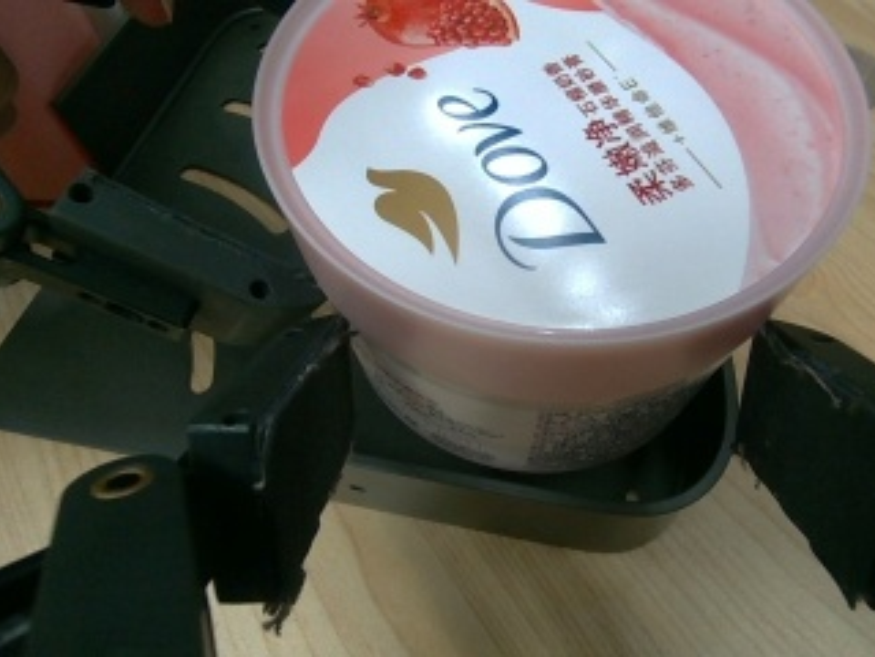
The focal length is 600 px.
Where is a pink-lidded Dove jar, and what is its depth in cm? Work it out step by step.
Position in the image: (567, 171)
Edge pixels: (296, 235), (838, 235)
Apparent size = 838 - 296 = 542 px
Actual size ≈ 6.4 cm
Depth = focal length * actual size / apparent size = 600 * 6.4 / 542 = 7.1 cm
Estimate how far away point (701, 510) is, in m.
0.17
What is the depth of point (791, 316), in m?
0.20
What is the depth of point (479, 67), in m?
0.08
